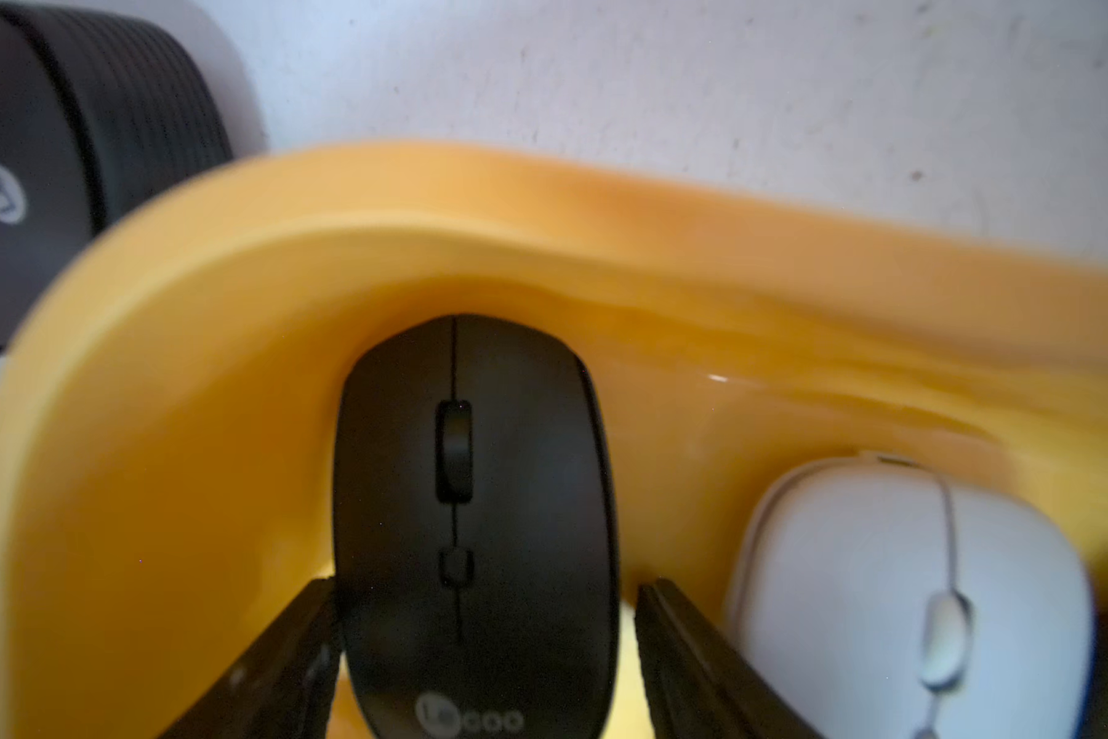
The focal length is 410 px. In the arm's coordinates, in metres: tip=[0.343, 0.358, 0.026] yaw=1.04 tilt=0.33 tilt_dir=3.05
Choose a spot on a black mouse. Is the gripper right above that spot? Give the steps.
Black mouse: at (479, 589)
Where the gripper would land: (502, 605)
Error right in the image ≈ -0.002 m
Error up in the image ≈ 0.014 m
Image right, in the arm's axes = (cos(yaw), sin(yaw)) = (cos(1.04), sin(1.04)) = (0.506, 0.862)
Image up, in the arm's axes = (-sin(yaw), cos(yaw)) = (-0.862, 0.506)
Move = error right · image right + error up · image up = -0.002 · (0.506, 0.862) + 0.014 · (-0.862, 0.506) = (-0.013, 0.005) m
Target = tip + move = (0.343, 0.358) + (-0.013, 0.005) = (0.330, 0.363) m
Length of the move = √((-0.013)² + 0.005²) = 0.014 m
Lined up (within 0.02 m)? 0.014 < 0.02, so yes
